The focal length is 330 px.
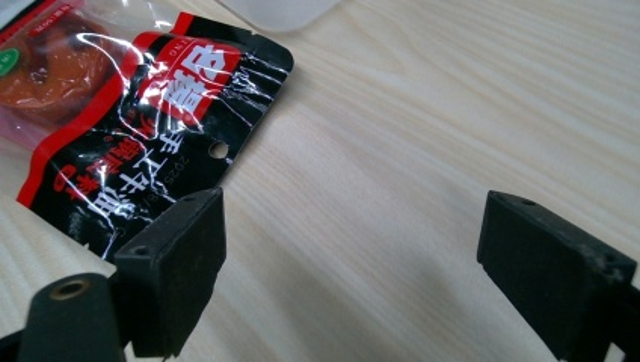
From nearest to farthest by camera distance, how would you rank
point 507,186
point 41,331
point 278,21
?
point 41,331
point 507,186
point 278,21

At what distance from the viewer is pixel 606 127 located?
146 millimetres

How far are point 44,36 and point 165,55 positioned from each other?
2.39 inches

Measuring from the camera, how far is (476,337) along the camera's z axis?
11.0 cm

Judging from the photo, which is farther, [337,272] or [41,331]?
[337,272]

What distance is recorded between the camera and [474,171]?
138 mm

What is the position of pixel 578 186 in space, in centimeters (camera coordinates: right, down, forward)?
(10.6, 0.2, 13.3)

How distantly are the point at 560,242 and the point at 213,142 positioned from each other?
0.409 ft

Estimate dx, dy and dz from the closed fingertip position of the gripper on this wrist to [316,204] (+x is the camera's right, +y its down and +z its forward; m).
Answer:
(-0.010, 0.003, 0.022)

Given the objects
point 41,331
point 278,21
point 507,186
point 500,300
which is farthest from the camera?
point 278,21

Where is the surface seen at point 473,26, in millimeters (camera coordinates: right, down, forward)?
(84, -85, 179)

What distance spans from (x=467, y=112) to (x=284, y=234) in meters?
0.101

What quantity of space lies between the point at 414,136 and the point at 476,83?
46 millimetres

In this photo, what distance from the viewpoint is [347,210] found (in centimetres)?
13.3

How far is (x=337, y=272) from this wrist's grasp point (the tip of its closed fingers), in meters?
0.029

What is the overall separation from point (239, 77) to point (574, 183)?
0.149m

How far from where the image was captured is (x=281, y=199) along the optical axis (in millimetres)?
136

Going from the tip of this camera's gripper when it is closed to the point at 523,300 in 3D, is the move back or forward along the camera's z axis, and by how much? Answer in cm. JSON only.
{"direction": "back", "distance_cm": 3.5}

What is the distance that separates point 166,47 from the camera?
14.7 cm

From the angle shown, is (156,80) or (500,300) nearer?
(500,300)

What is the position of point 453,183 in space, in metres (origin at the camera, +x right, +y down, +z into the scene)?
(0.056, 0.001, 0.136)

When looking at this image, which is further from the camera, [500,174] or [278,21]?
[278,21]

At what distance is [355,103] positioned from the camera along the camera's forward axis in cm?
15.8

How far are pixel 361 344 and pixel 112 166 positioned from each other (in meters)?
0.119

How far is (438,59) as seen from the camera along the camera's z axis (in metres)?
0.169

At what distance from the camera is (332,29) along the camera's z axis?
182 millimetres

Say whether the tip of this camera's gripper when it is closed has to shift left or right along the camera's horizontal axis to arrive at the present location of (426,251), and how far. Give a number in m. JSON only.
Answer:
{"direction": "right", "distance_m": 0.031}
